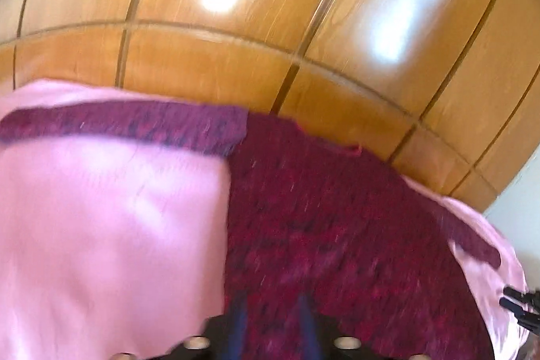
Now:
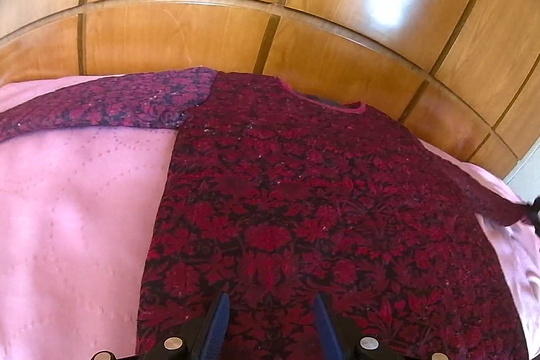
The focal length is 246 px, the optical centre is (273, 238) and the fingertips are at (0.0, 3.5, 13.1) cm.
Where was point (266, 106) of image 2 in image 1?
[290, 147]
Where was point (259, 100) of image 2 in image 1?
[285, 142]
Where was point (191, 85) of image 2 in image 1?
[231, 122]
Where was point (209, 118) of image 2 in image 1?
[253, 154]
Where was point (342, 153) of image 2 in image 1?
[346, 188]
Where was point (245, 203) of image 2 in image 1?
[280, 223]
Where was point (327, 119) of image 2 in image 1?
[334, 161]
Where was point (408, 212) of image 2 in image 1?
[389, 233]
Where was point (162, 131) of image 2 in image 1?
[215, 158]
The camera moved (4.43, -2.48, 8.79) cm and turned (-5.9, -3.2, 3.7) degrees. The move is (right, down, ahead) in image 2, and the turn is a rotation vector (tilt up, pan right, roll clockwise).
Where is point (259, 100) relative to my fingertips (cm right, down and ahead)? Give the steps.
In image 1: (285, 142)
Lens distortion: too large to triangulate
Depth by eye ≈ 25.3 cm
Right of the camera ≈ -1.7 cm
Down from the camera ≈ -16.0 cm
From the fingertips = (right, down, depth) − fingertips = (-1.7, -16.0, 25.3) − (0.0, 3.5, 13.1) = (-1.7, -19.5, 12.2) cm
Is that point where the fingertips would close? no
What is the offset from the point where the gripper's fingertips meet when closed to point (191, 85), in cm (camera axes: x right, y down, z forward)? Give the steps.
In image 1: (231, 122)
Lens distortion: too large to triangulate
Depth by eye ≈ 24.0 cm
Right of the camera ≈ -9.9 cm
Down from the camera ≈ -18.4 cm
From the fingertips = (right, down, depth) − fingertips = (-9.9, -18.4, 24.0) − (0.0, 3.5, 13.1) = (-9.9, -21.9, 10.9) cm
Is that point where the fingertips would close? no
